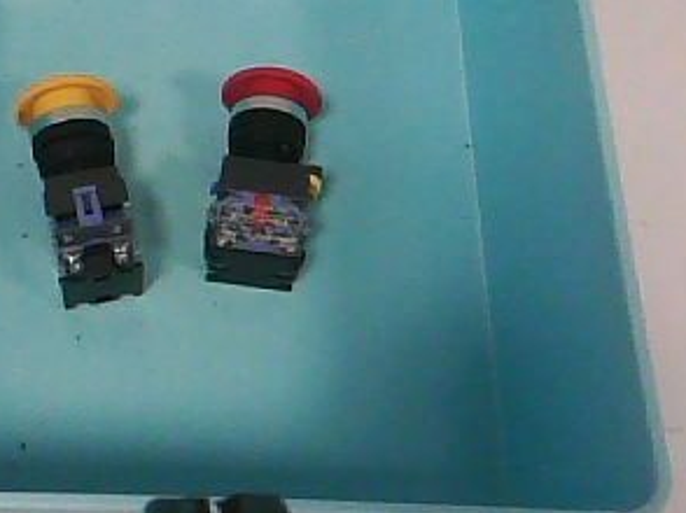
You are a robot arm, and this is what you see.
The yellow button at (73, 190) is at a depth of 38.2 cm.
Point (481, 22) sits 46.5 cm from the camera.
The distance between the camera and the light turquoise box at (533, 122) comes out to 40.5 cm.
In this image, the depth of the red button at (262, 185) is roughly 40.5 cm.
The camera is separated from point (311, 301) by 42.2 cm.
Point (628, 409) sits 32.2 cm from the camera.
